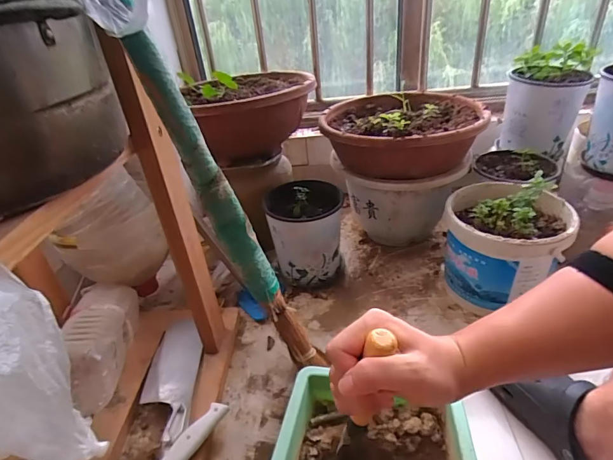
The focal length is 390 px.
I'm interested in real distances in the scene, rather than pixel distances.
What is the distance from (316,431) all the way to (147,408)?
1.019ft

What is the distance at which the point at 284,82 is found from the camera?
852 mm

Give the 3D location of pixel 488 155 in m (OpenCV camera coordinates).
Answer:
(0.399, -0.163, 0.856)

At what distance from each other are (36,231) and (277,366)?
45.5 cm

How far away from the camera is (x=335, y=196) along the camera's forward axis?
79.4 centimetres

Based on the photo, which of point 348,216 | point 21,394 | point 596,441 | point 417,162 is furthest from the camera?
point 348,216

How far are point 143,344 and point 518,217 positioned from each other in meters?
0.679

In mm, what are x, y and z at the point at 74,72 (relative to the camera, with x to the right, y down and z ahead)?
(-186, -127, 314)

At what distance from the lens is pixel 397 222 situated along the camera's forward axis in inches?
32.96

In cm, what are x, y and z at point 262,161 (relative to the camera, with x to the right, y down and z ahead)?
(-8.8, -13.9, 79.0)

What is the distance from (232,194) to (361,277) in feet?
1.489

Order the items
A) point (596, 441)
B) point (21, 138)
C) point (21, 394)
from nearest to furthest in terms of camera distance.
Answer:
1. point (21, 394)
2. point (21, 138)
3. point (596, 441)

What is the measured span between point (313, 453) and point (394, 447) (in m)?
0.091

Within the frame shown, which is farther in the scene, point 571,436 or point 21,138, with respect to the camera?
point 571,436

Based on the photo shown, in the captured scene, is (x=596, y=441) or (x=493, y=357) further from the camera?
(x=596, y=441)

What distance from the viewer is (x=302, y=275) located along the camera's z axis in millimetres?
791

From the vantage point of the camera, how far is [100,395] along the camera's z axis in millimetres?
539

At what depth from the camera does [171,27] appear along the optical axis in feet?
3.023

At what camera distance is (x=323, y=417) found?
46.4 cm

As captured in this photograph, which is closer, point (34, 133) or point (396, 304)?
point (34, 133)

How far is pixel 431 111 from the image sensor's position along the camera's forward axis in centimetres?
83.5

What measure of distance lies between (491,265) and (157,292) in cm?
65.6

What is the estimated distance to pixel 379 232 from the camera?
2.882 feet
